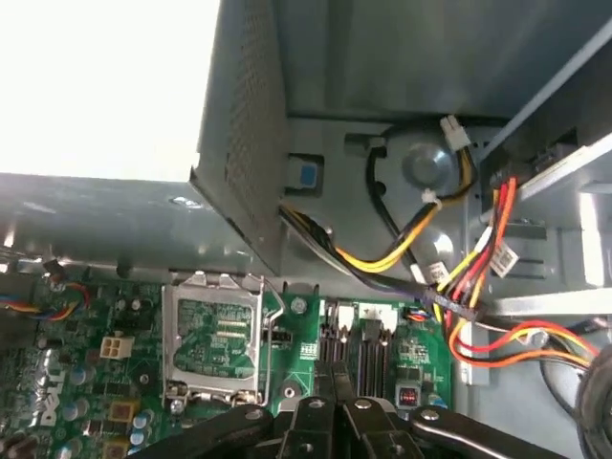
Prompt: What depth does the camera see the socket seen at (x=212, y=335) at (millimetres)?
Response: 199

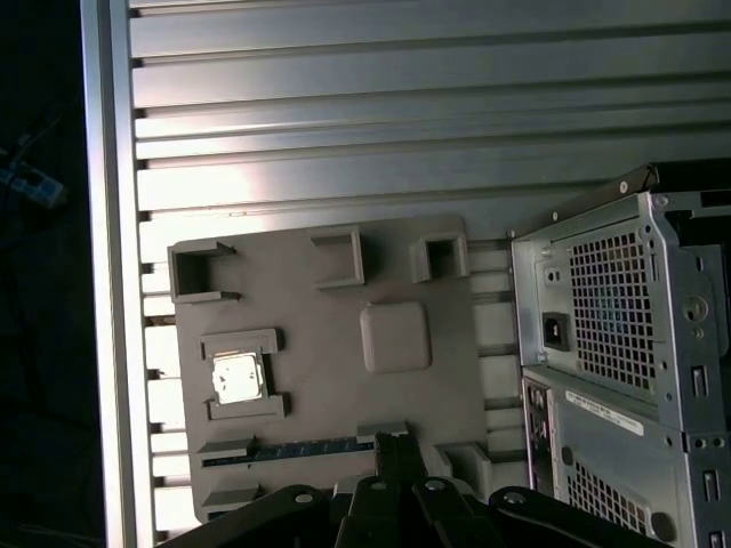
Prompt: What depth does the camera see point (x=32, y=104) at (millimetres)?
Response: 1163

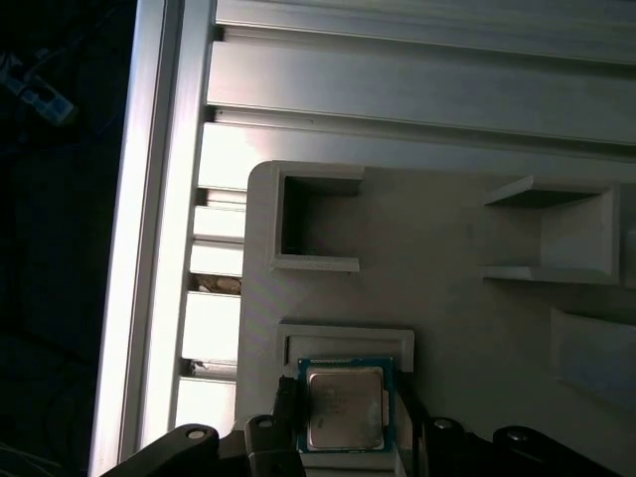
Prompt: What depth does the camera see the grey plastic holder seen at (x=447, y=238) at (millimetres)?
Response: 178

